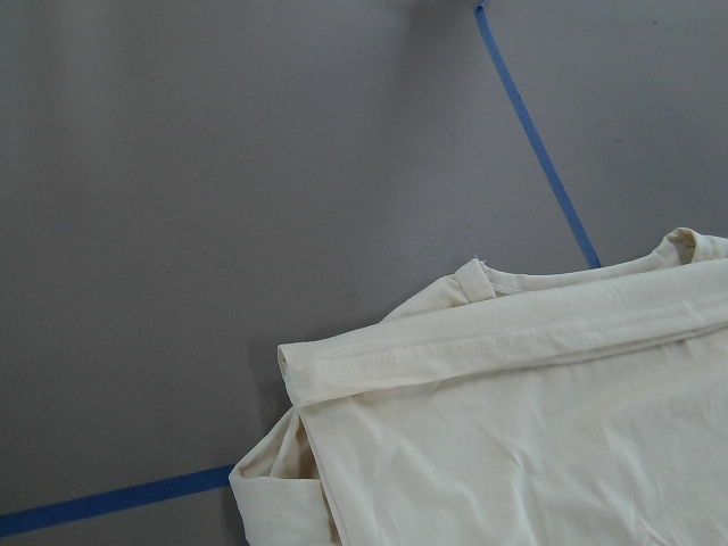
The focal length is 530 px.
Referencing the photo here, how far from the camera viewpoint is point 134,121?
367mm

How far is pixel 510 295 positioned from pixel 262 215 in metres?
0.171

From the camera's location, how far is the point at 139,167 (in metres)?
0.351

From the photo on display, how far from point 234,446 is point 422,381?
0.109 m

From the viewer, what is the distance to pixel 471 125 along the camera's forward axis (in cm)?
41.2

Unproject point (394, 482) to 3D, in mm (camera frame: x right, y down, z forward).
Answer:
(15, 108, 277)

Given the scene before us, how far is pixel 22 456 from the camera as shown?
0.870ft

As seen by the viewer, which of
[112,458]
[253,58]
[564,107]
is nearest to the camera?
[112,458]

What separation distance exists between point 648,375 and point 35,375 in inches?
14.07

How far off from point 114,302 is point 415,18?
340 mm

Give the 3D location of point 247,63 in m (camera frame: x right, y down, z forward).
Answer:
(-0.090, -0.164, 0.407)

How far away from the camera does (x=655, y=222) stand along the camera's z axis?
15.61 inches

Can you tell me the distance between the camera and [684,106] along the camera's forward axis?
1.507 feet

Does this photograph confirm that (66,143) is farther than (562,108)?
No

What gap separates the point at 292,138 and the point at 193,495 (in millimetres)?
241

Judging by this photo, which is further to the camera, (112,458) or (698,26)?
(698,26)

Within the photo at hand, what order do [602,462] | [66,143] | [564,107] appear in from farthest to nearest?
[564,107] > [66,143] > [602,462]

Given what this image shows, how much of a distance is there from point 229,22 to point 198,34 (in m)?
0.028

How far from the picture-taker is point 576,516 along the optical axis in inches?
11.27

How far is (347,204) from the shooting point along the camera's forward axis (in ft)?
1.184

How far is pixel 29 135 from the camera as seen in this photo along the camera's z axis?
349 mm

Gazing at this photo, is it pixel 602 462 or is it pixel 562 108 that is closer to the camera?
pixel 602 462

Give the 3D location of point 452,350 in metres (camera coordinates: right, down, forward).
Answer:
(0.051, 0.044, 0.311)
